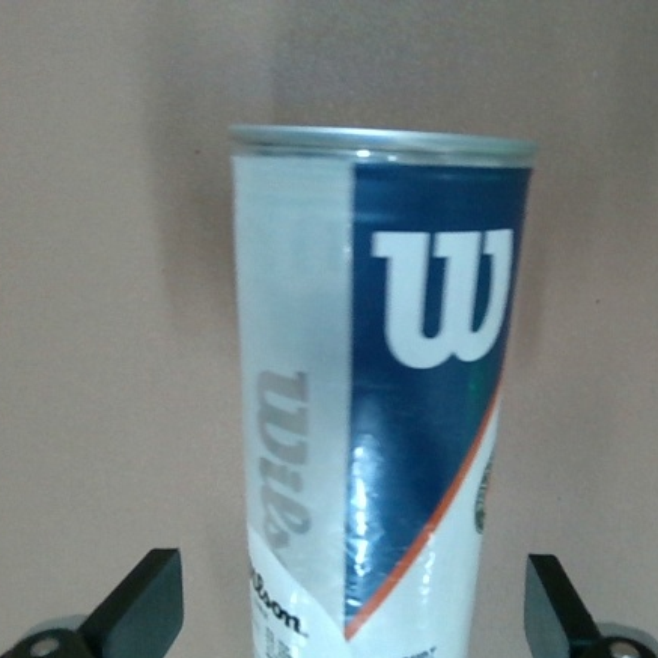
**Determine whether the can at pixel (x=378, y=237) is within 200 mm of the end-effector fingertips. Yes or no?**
Yes

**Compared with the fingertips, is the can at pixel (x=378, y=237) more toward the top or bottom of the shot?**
Top

